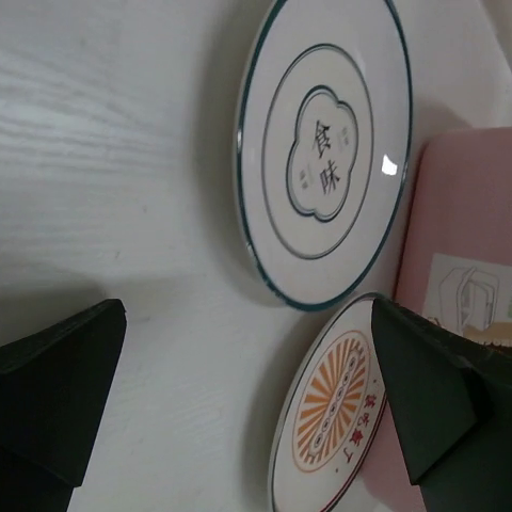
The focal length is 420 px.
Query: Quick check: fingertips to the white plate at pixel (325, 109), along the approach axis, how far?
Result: around 12.6 centimetres
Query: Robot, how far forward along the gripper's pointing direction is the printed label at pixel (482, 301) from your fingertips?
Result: around 9.7 centimetres
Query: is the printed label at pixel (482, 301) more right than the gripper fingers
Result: yes
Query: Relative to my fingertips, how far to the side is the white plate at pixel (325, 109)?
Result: 4.2 centimetres right
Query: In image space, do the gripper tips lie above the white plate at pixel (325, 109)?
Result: no
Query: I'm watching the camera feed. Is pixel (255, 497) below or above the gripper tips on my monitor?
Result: below
